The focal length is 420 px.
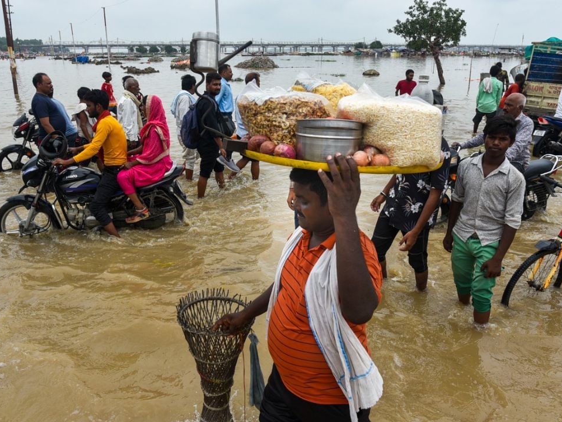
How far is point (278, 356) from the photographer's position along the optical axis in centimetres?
173

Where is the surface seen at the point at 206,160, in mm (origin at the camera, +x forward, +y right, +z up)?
(6695, -1189, 805)

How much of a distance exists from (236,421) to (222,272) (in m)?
2.09

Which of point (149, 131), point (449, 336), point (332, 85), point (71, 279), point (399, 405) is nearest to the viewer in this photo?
point (332, 85)

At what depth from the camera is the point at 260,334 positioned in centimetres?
358

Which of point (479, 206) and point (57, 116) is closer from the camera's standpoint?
point (479, 206)

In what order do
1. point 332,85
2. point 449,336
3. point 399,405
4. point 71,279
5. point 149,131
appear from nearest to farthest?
point 332,85, point 399,405, point 449,336, point 71,279, point 149,131

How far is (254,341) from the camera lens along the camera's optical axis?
207 cm

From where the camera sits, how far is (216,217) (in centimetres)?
623

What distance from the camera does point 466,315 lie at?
3859mm

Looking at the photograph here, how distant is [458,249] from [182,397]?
2429 millimetres

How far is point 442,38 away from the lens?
27.6 meters

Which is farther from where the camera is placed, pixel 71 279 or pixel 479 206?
pixel 71 279

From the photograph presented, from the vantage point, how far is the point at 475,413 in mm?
2817

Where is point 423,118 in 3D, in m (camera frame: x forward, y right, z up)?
(1.68, 0.56, 0.37)

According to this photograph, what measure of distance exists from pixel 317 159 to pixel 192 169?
680 cm

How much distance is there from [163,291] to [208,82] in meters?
3.47

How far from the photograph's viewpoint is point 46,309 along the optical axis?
3839mm

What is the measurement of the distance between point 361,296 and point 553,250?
3.47 meters

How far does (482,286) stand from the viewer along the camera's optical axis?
11.1 feet

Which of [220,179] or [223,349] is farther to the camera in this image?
[220,179]

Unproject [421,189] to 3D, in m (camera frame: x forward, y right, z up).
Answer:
(3.57, 1.18, 0.18)

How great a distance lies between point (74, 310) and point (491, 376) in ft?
11.6
